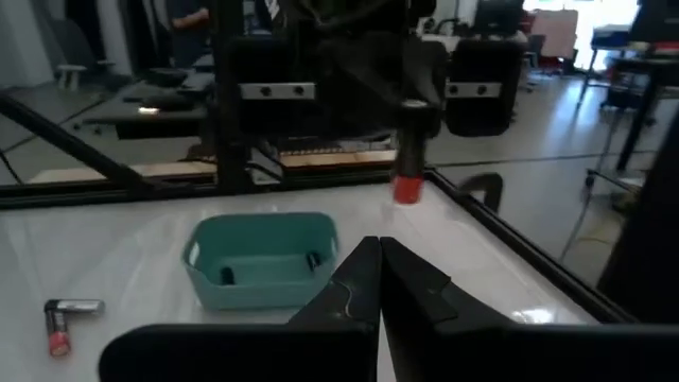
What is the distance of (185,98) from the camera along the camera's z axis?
874mm

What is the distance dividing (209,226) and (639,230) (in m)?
1.489

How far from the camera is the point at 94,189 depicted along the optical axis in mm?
556

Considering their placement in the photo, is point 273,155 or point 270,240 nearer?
point 270,240

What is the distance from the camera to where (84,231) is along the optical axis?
0.463 meters

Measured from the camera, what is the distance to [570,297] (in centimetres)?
37.9

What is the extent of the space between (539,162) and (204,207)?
10.965 ft

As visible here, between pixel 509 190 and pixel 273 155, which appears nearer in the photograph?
pixel 273 155

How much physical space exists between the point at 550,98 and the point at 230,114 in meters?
6.210

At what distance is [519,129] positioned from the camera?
4.140 m

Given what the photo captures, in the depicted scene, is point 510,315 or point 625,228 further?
point 625,228

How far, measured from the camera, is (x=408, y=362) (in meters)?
0.071

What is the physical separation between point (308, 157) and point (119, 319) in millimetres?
454

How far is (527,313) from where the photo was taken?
1.171ft

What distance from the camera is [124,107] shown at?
2.860 ft

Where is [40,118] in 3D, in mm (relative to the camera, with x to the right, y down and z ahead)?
(-416, -103, 470)

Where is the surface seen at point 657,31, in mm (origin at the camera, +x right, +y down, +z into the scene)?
(2000, -1031, 2181)

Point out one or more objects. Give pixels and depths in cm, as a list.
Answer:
- green tray (260, 260): 41.4 cm
